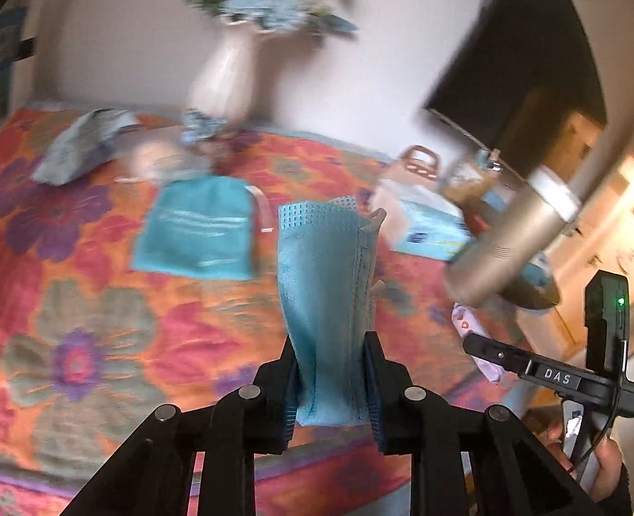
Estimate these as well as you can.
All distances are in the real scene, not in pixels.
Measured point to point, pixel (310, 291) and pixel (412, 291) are 231 mm apart.
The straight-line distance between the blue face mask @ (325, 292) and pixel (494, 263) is 272 mm.
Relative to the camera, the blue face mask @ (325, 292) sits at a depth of 97 mm.
